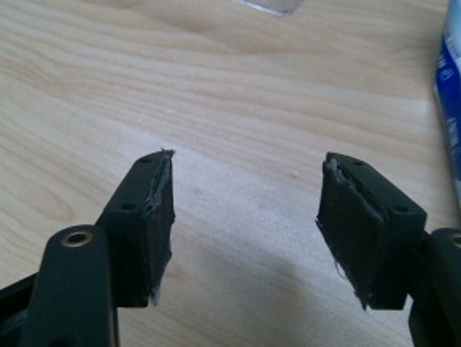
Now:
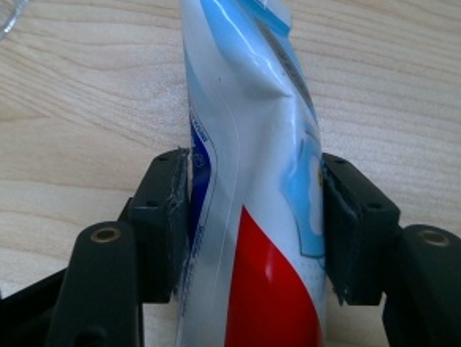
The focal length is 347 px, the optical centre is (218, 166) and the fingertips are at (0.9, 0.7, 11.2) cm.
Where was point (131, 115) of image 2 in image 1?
[381, 58]
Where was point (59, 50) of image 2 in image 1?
[328, 23]
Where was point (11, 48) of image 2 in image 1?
[296, 20]
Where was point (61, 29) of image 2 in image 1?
[327, 14]
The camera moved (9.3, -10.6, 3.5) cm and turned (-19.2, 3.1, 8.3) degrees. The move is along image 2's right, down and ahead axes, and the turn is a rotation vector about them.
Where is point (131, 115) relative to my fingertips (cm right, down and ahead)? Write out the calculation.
Same point in image 1: (381, 58)
Lens distortion: small
Without the rotation = (381, 58) rotated by (19.2, -3.1, -8.3) degrees = (359, -113)
Disparity in x = 359 - 131 = 228 px
Pixels from centre = 359 - 218 = 141 px
Depth = (focal length * move right - pixels from centre * move ahead) / disparity = (347 * 9.3 - 141 * 3.5) / 228 = (3227.1 - 493.5) / 228 = 2733.6 / 228 = 12.0 cm
Right of the camera = (x - centre x) * depth / focal length = (131 - 218) * 12.0 / 347 = -3.0 cm
Down from the camera = (y - centre y) * depth / focal length = (115 - 166) * 12.0 / 347 = -1.8 cm
From the fingertips = (right, down, depth) - fingertips = (-3.0, -1.8, 12.0) - (0.9, 0.7, 11.2) = (-3.9, -2.5, 0.8) cm
Between the fingers? no
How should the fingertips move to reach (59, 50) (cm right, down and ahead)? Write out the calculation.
Same point in image 1: (328, 23)
Lens distortion: small
Without the rotation = (328, 23) rotated by (19.2, -3.1, -8.3) degrees = (295, -156)
Disparity in x = 295 - 59 = 236 px
Pixels from centre = 295 - 218 = 77 px
Depth = (focal length * move right - pixels from centre * move ahead) / disparity = (347 * 9.3 - 77 * 3.5) / 236 = (3227.1 - 269.5) / 236 = 2957.6 / 236 = 12.5 cm
Right of the camera = (x - centre x) * depth / focal length = (59 - 218) * 12.5 / 347 = -5.7 cm
Down from the camera = (y - centre y) * depth / focal length = (50 - 166) * 12.5 / 347 = -4.2 cm
From the fingertips = (right, down, depth) - fingertips = (-5.7, -4.2, 12.5) - (0.9, 0.7, 11.2) = (-6.6, -4.9, 1.3) cm
Between the fingers? no
